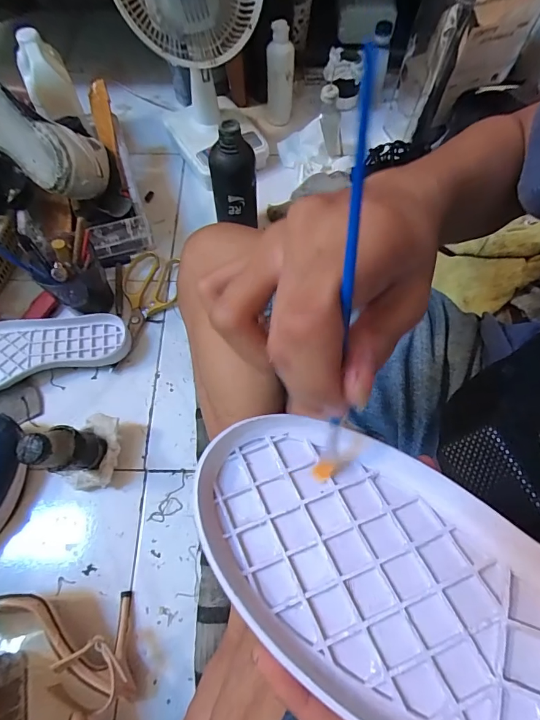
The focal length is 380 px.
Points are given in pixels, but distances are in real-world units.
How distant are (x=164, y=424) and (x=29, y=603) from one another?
232 mm

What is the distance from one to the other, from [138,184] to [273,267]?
0.65 m

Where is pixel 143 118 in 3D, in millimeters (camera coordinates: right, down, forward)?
(-249, -474, 761)

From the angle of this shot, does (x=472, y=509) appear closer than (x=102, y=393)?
Yes

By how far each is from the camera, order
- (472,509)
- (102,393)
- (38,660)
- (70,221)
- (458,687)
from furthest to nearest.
(70,221) > (102,393) > (38,660) > (472,509) > (458,687)

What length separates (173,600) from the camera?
0.43m

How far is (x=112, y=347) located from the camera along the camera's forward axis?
0.54 meters

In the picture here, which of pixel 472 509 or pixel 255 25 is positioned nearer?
pixel 472 509

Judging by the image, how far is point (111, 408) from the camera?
52.8cm

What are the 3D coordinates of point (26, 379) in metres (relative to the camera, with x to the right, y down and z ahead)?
(-0.342, 0.028, 0.534)

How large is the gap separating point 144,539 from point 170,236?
47.9 cm

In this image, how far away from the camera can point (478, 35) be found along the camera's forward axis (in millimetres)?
582

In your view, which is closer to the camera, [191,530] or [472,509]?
[472,509]

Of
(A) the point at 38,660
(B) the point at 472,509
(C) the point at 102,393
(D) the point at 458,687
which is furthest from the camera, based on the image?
(C) the point at 102,393

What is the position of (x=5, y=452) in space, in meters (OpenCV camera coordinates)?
(-0.312, 0.109, 0.447)

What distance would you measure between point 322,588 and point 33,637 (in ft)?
1.42

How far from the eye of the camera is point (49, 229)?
23.10 inches

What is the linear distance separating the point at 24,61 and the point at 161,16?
0.23m

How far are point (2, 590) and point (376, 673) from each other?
47.5 centimetres

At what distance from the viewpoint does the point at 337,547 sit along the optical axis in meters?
0.17

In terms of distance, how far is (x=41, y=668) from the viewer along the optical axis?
0.40 m

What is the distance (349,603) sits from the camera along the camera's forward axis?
15.9cm

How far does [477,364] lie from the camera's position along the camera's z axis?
15.16 inches
